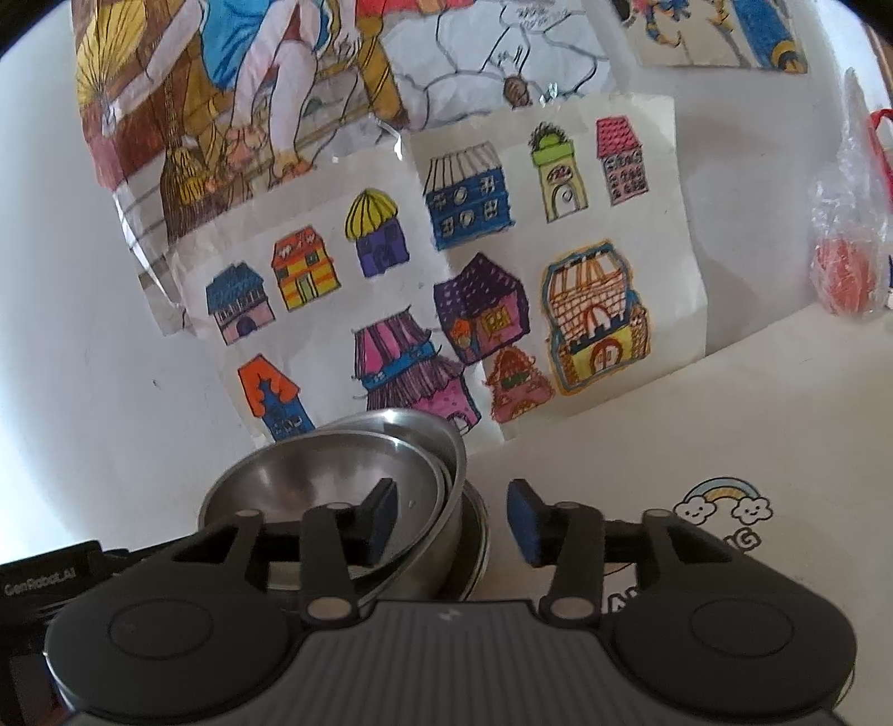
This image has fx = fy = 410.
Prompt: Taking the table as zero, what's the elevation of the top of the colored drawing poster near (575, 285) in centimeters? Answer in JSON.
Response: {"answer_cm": 21.4}

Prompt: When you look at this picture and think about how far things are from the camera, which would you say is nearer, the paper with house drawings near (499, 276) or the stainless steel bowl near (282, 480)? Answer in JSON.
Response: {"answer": "stainless steel bowl"}

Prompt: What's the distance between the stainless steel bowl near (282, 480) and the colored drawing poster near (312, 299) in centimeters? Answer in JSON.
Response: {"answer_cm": 12.4}

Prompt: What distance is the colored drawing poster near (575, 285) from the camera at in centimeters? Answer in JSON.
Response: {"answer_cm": 27.7}

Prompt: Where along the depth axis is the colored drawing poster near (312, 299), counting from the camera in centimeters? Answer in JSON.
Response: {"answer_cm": 25.9}

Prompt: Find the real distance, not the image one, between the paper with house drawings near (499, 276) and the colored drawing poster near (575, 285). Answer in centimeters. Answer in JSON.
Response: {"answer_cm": 5.6}

